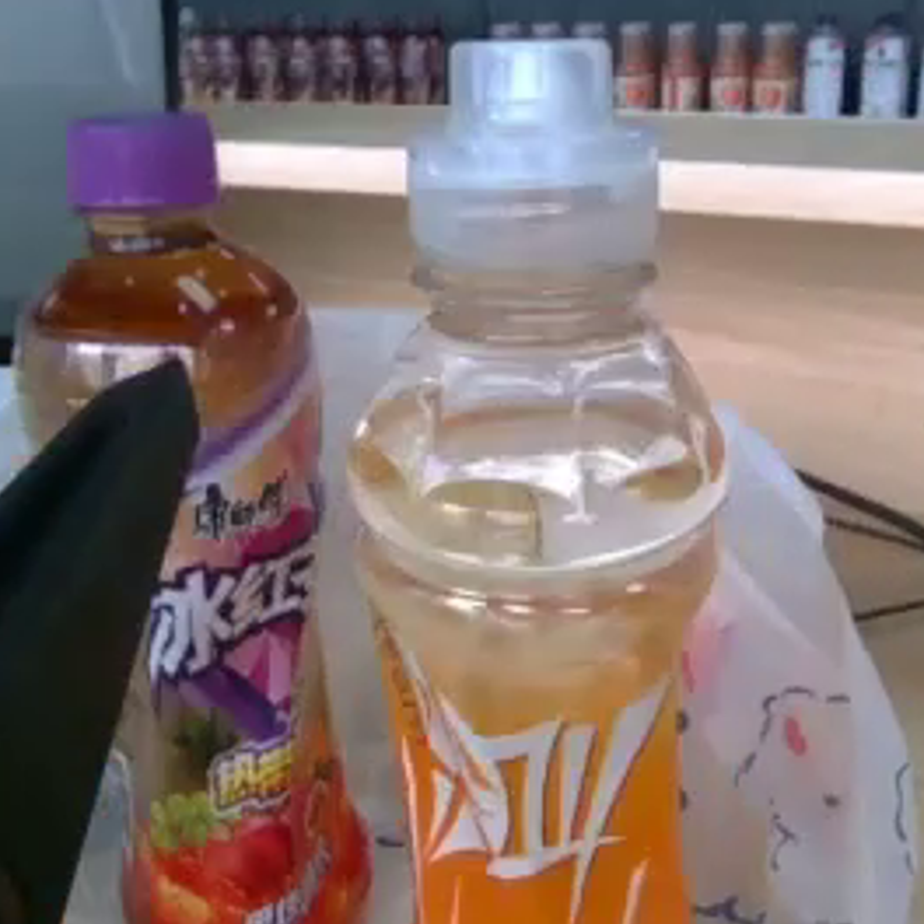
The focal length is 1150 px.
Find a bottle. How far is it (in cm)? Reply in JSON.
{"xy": [537, 463], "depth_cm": 17.4}
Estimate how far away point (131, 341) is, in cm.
23.5
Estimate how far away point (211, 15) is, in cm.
205.4
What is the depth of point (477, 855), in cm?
20.3
